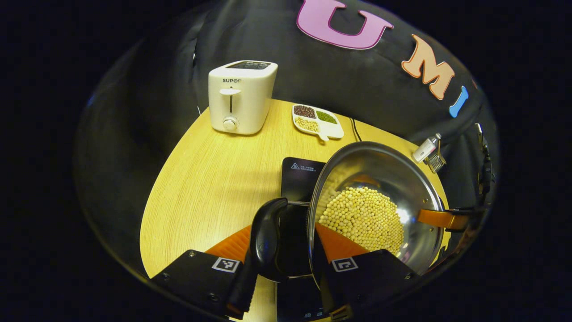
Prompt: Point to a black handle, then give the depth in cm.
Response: [266, 237], 9.0cm

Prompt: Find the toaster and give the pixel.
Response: [241, 96]

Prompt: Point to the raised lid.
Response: Not in this picture.

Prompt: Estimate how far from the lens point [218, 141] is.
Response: 29.2cm.

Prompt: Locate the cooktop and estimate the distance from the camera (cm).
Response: [300, 172], 21.3cm

